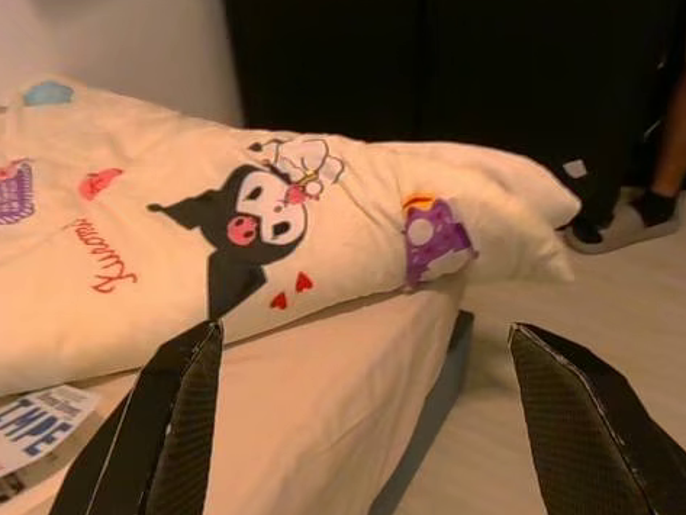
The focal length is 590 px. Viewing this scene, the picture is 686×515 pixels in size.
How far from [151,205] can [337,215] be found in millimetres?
241

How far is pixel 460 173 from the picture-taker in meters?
0.684

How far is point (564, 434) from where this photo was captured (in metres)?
0.092

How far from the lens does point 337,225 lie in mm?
665

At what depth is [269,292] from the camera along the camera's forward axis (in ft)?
2.107

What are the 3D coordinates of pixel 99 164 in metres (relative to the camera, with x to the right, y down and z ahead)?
(-0.378, -0.144, 0.910)

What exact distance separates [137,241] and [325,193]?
0.734 ft

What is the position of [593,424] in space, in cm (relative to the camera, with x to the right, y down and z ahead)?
(3.5, 2.3, 8.3)

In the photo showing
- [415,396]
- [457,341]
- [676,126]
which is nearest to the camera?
[415,396]

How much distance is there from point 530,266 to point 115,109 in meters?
0.740

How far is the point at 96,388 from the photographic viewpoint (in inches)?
24.08

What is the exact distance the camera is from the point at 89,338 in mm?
601

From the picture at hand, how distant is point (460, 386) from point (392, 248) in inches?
17.82

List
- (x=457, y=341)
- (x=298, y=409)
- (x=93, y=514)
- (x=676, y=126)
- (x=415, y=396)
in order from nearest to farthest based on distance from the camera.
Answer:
(x=93, y=514), (x=298, y=409), (x=415, y=396), (x=457, y=341), (x=676, y=126)

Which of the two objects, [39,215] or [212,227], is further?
[39,215]

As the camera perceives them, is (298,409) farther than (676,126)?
No

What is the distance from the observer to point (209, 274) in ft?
2.092

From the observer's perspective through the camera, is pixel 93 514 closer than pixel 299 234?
Yes

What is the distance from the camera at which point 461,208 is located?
667mm

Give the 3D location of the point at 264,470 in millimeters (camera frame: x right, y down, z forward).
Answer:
(-71, 193, 534)

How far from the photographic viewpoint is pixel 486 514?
89.1 centimetres

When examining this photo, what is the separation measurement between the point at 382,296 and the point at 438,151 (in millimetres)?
188

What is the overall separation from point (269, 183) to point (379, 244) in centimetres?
15.1
